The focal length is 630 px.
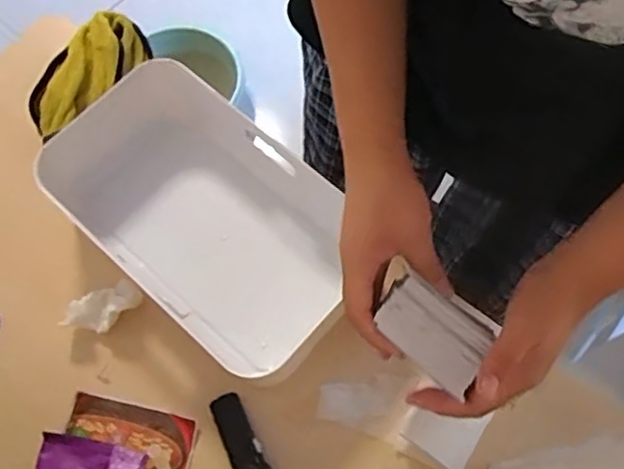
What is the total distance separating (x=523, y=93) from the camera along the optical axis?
0.479m

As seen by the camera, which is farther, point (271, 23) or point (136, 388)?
point (271, 23)

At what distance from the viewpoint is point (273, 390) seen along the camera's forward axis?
1.827ft

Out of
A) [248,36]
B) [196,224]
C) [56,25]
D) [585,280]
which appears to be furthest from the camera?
[248,36]

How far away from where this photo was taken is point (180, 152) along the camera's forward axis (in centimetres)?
65.7

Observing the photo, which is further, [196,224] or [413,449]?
[196,224]

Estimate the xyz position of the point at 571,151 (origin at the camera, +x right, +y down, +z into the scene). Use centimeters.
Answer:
(19.9, -6.3, 47.6)

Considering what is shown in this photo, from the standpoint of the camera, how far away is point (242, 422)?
0.548 metres

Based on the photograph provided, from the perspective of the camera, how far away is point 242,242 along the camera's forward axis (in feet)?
2.041

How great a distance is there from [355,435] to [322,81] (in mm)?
327

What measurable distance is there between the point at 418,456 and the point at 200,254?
0.275m

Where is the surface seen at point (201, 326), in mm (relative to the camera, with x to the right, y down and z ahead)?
(-102, 85, 584)

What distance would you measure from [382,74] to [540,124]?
0.487 ft

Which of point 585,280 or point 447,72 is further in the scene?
point 447,72

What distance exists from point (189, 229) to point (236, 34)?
1.082m

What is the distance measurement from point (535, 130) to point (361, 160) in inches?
6.15

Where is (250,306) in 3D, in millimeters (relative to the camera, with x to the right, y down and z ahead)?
(-59, 68, 600)

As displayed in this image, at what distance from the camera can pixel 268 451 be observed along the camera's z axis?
53.9cm

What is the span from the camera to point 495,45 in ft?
1.553

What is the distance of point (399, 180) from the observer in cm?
42.1

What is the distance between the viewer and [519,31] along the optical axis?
464 mm

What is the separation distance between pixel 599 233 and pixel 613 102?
11.7 centimetres

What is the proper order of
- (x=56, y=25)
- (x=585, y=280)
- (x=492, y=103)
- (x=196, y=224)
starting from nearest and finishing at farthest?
(x=585, y=280) → (x=492, y=103) → (x=196, y=224) → (x=56, y=25)
